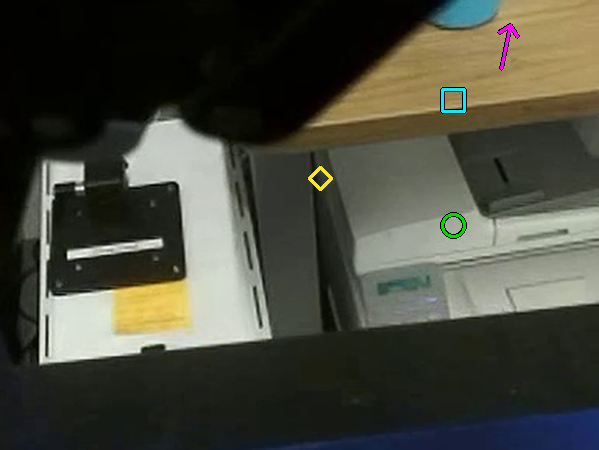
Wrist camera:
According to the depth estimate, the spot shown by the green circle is 1141 mm from the camera.
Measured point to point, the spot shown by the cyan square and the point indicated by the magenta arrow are 84 mm apart.
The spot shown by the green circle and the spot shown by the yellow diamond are 150 mm apart.
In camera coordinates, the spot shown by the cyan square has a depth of 717 mm.
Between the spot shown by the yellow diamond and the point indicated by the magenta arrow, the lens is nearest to the point indicated by the magenta arrow.
